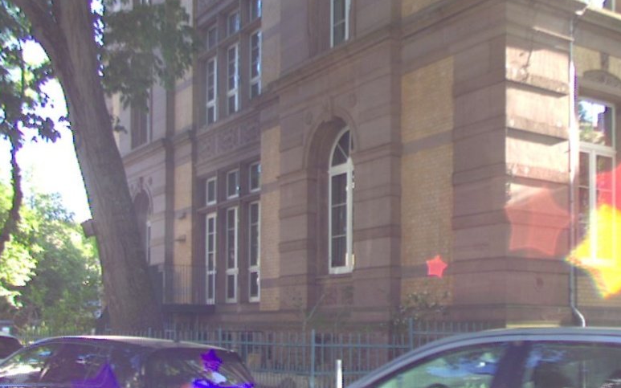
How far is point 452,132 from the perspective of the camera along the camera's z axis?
1399 centimetres

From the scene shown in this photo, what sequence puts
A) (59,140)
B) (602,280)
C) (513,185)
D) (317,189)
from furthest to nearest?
(59,140) → (317,189) → (602,280) → (513,185)

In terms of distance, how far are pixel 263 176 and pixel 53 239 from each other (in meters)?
47.6

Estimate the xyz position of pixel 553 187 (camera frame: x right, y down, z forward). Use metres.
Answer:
(4.02, -0.10, 13.32)

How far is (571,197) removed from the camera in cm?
1356

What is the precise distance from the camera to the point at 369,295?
15.1 m

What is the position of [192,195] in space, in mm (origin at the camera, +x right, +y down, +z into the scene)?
(-3337, 62, 22877)

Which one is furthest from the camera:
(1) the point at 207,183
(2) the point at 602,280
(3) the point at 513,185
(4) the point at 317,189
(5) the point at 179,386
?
(1) the point at 207,183

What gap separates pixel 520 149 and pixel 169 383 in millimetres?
8277

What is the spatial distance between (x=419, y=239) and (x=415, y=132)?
1945mm

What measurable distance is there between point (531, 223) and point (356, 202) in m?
3.90

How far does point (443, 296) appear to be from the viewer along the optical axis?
13.7 m

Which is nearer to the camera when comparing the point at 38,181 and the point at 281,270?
the point at 281,270

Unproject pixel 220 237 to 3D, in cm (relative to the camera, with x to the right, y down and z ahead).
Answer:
(-242, 114, 2163)

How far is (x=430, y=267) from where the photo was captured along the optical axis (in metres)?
14.1

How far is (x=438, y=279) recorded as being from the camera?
547 inches

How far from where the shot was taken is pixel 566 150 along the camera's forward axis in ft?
44.5

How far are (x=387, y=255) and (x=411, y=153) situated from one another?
1844mm

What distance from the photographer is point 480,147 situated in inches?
527

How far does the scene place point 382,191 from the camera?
49.3 ft

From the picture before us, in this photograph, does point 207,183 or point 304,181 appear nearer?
point 304,181

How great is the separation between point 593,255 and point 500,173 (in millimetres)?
2810
